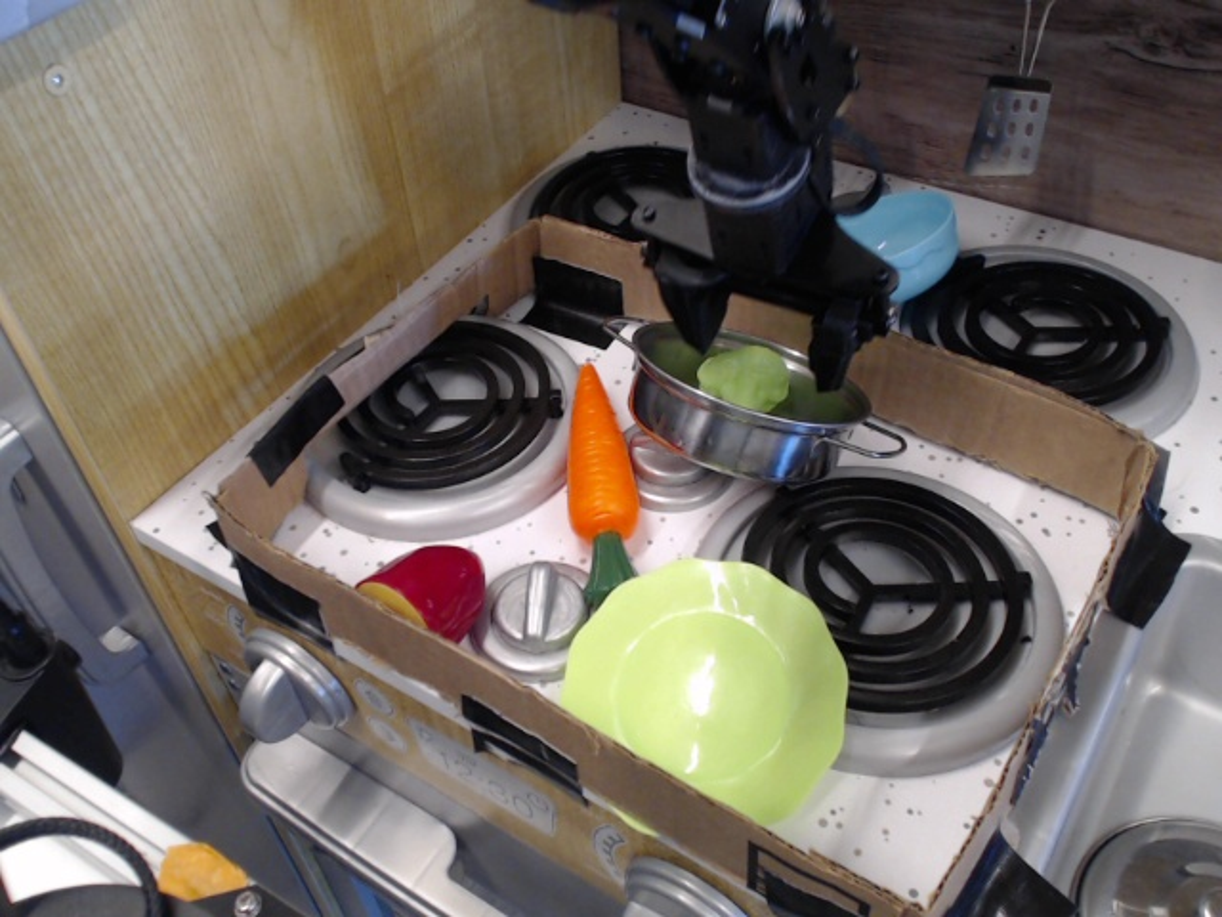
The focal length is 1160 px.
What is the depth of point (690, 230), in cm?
43.1
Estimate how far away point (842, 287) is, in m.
0.41
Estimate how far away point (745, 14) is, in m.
0.31
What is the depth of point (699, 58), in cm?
32.7
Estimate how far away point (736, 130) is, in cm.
35.6
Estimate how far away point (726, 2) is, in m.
0.30
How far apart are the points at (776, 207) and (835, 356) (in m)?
0.08
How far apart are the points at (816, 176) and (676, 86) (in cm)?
6.9
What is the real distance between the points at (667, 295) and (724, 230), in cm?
5.5
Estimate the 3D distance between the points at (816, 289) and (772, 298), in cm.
2.9
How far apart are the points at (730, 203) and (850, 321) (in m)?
0.07
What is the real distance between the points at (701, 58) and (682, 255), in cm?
12.1
